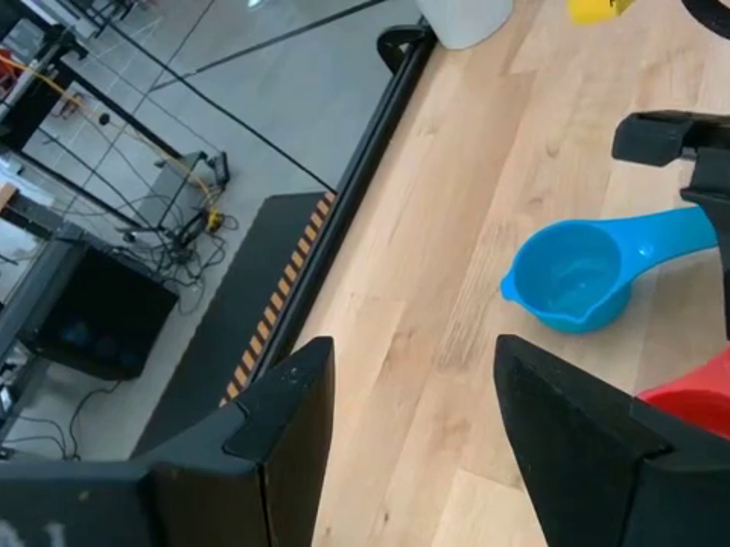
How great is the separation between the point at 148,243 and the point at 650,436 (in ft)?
9.910

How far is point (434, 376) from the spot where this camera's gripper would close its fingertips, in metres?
0.277

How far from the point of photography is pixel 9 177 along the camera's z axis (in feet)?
8.492

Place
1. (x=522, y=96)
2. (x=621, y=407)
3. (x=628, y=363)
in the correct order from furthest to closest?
(x=522, y=96)
(x=628, y=363)
(x=621, y=407)

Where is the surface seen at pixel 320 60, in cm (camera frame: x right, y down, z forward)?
(-27.3, -130.2, 301.0)

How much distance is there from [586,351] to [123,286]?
2377 mm

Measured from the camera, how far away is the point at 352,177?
1.804 ft

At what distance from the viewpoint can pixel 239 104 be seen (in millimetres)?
3355

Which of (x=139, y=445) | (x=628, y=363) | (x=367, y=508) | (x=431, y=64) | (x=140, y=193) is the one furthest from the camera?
(x=140, y=193)

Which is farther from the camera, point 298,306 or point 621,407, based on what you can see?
point 298,306

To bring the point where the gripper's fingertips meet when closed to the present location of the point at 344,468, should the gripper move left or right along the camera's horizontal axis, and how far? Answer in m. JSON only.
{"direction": "left", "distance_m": 0.027}

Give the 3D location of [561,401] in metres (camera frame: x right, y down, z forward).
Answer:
(0.030, 0.020, 0.075)

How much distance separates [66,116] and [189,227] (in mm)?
984

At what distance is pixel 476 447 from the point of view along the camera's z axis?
32.9 cm

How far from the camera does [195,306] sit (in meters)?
2.342

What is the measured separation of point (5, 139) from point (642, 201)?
280.7 centimetres

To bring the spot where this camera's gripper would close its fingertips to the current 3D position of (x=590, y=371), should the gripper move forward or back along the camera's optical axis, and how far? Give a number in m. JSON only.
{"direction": "forward", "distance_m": 0.201}

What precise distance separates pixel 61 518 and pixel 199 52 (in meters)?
5.118

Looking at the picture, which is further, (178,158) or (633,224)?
(178,158)

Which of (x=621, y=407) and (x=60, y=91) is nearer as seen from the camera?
(x=621, y=407)

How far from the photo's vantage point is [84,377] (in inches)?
104.81

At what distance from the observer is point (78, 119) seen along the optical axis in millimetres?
2942

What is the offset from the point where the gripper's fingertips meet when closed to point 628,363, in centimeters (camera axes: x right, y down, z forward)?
(15.1, 3.6, 19.0)

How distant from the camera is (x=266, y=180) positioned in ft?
8.446

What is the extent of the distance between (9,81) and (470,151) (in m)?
2.684

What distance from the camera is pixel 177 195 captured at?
2.839 m

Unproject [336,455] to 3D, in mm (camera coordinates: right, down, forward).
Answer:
(-22, 145, 391)
